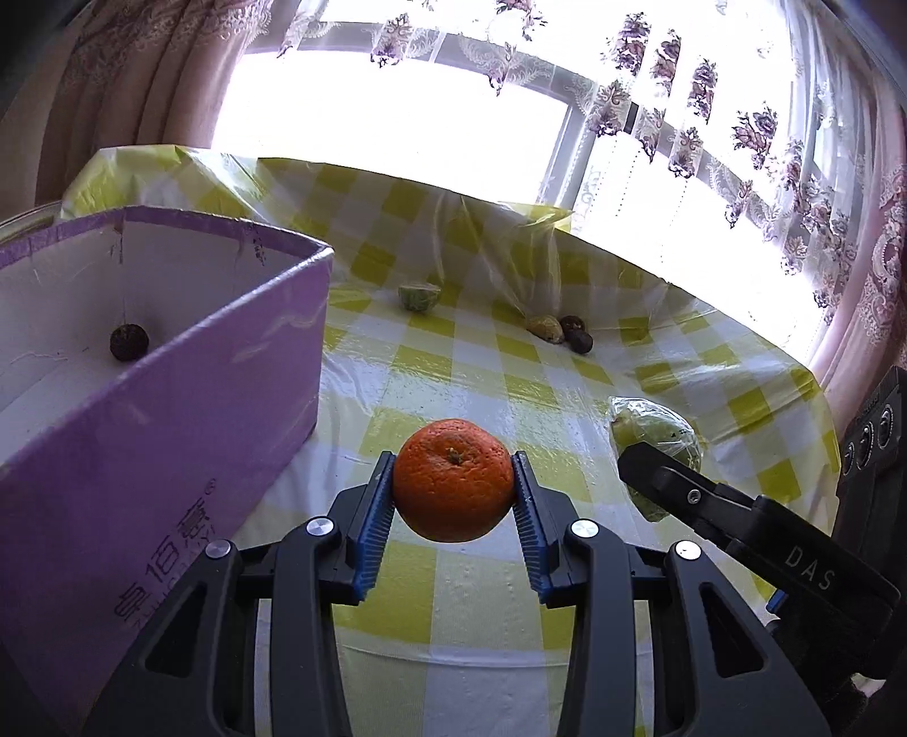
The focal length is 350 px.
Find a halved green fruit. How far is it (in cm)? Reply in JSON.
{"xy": [418, 296], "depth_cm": 43.8}
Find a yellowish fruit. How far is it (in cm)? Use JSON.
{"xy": [546, 327], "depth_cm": 51.7}
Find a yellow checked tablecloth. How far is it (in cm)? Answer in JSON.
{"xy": [454, 363], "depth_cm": 36.5}
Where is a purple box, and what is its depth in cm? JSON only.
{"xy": [170, 409], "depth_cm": 7.1}
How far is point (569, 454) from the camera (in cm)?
28.4
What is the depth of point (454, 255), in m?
0.523
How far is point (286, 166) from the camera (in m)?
0.429
